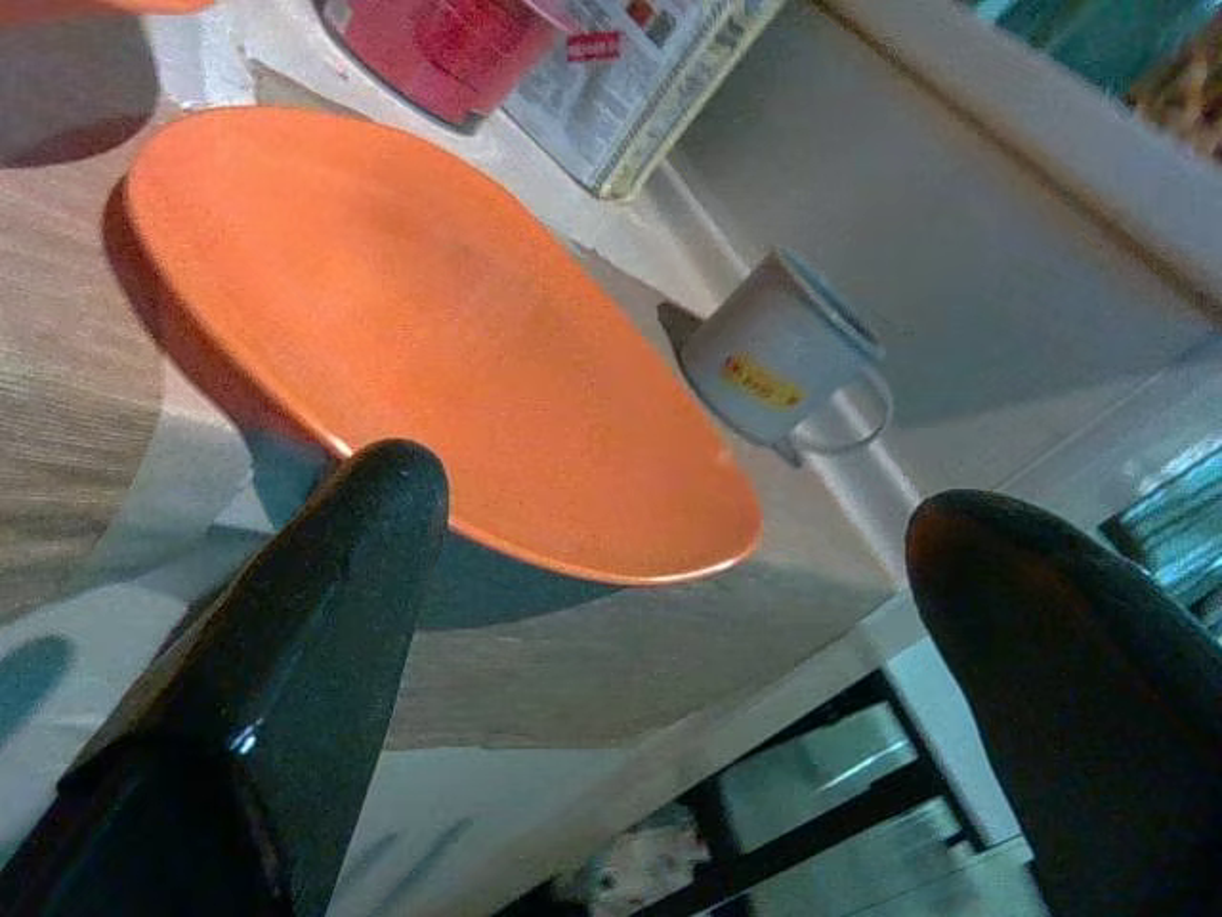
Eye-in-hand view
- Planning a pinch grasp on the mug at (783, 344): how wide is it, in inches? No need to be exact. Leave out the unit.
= 3
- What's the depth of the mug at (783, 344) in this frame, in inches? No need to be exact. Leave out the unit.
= 15
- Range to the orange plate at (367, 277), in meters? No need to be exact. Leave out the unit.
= 0.26
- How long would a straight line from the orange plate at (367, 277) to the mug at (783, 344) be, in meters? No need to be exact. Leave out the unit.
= 0.21
